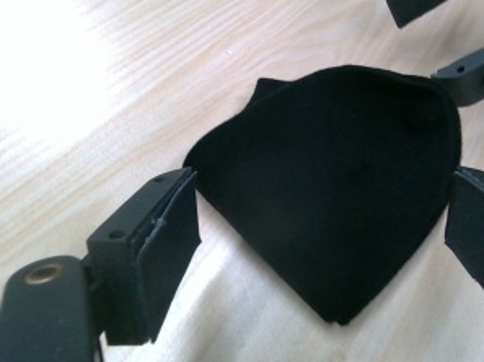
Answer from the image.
What's the actual width across the black fabric? Answer: That'd be about 0.096 m.
